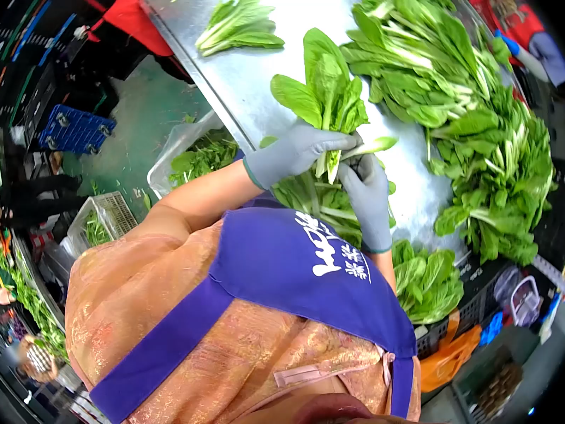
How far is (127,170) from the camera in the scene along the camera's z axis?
133.4 centimetres

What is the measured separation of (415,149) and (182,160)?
103.2cm

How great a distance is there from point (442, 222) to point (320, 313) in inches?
19.87

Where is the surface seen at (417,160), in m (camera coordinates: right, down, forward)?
(0.333, -0.124, 0.450)

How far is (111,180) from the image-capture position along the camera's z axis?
1351 mm

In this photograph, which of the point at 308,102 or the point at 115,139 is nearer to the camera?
the point at 308,102

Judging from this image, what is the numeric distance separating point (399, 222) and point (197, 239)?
18.96 inches

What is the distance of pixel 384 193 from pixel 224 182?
23.9 centimetres

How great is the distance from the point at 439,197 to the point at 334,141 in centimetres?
39.9

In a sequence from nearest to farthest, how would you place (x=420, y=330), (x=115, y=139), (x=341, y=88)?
(x=341, y=88)
(x=420, y=330)
(x=115, y=139)

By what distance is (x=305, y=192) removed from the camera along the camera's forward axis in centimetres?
44.1

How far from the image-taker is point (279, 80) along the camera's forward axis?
0.799 feet

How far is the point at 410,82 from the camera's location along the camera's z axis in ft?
1.052

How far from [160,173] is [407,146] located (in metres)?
1.076

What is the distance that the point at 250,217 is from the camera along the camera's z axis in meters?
0.224

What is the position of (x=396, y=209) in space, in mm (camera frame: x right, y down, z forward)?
(278, -5, 479)

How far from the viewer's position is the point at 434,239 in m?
0.490

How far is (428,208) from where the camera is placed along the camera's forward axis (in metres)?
0.474

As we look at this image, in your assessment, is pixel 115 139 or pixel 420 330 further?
pixel 115 139

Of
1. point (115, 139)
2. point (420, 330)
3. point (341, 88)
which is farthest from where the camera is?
point (115, 139)

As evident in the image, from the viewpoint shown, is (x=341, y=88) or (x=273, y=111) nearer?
(x=341, y=88)

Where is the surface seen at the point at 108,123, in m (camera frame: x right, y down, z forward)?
(-1.357, -0.707, 1.195)

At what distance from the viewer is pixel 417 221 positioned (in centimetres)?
48.4
